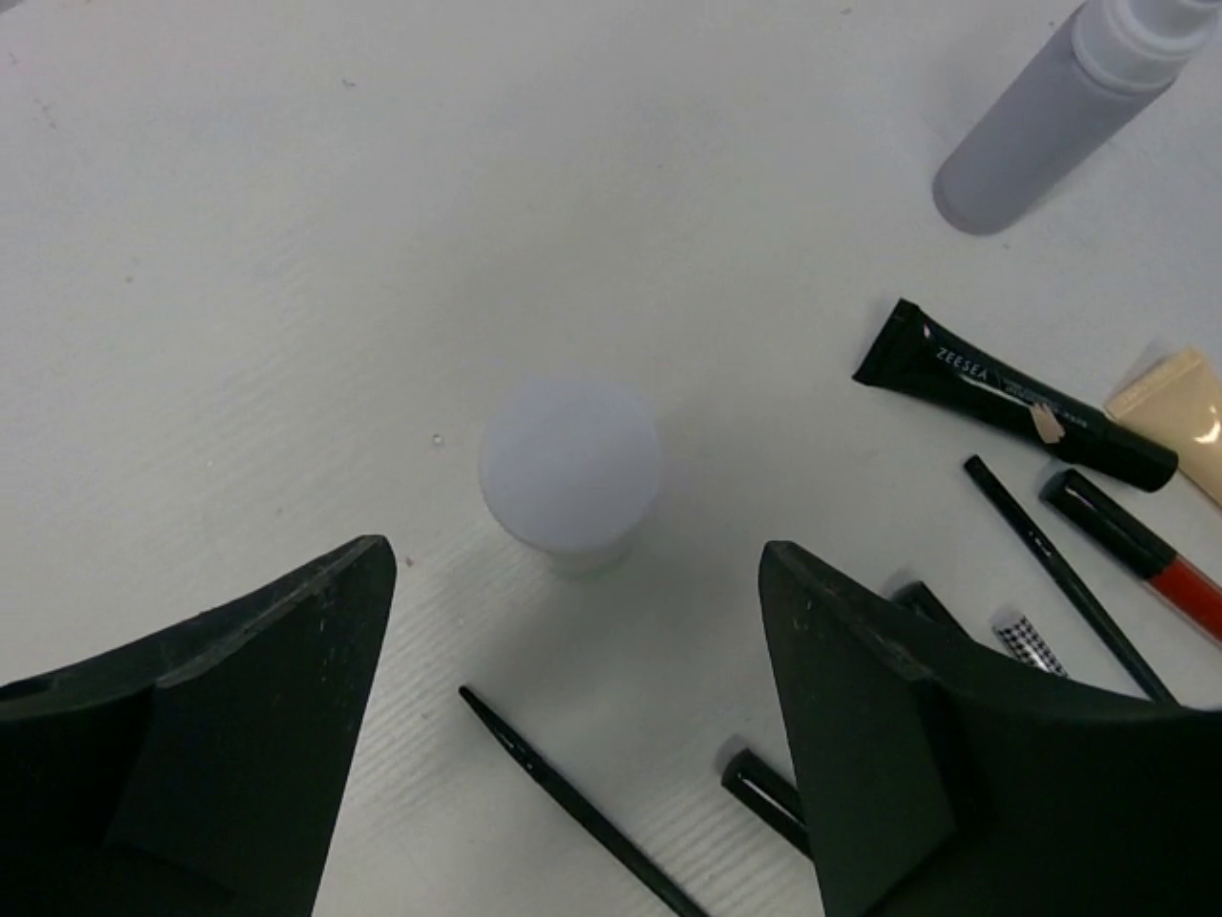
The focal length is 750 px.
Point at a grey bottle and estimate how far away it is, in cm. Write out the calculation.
Pixel: (1041, 134)
Edges: (1034, 60), (1111, 137)
Apparent size = √((1111 - 1034)² + (137 - 60)²) = 109 px
True size ≈ 2.9 cm
Depth = focal length × true size / apparent size = 750 × 2.9 / 109 = 20.0 cm
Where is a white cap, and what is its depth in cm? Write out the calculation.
Pixel: (569, 469)
Edges: (496, 412), (648, 514)
Apparent size = √((648 - 496)² + (514 - 412)²) = 183 px
True size ≈ 2.9 cm
Depth = focal length × true size / apparent size = 750 × 2.9 / 183 = 11.9 cm
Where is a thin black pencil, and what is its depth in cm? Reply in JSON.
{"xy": [573, 803], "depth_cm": 21.5}
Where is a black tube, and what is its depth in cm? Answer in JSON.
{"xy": [1012, 392], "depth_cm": 22.3}
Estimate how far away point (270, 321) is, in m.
0.24
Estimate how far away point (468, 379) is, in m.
0.24
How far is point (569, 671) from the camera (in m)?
0.22
